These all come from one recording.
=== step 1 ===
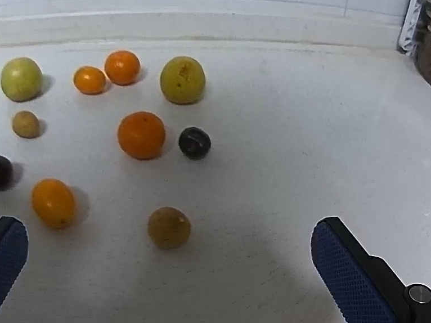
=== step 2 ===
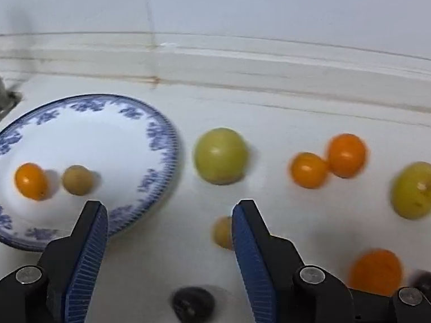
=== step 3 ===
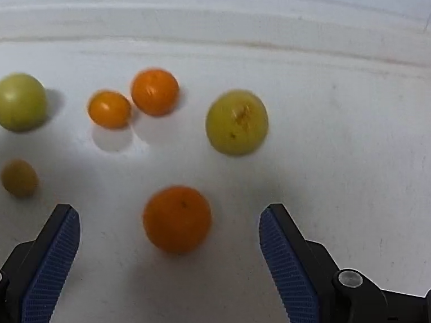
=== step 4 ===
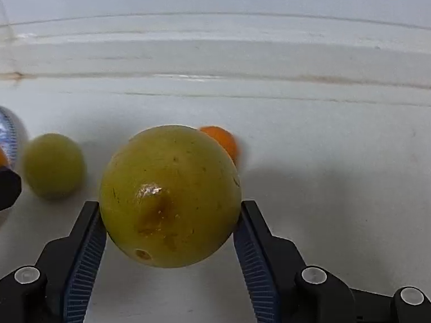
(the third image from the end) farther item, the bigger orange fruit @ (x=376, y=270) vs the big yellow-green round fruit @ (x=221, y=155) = The big yellow-green round fruit
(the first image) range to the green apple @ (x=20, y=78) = 347 millimetres
